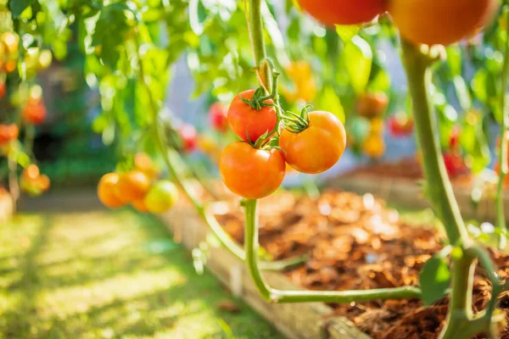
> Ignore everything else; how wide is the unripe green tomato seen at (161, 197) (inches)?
2.2 in
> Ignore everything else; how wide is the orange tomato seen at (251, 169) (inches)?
2.6 in
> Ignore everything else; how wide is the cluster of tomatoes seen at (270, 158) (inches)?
4.9 in
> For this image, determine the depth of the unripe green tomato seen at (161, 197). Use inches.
38.8 in
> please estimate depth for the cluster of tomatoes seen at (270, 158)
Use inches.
25.2 in
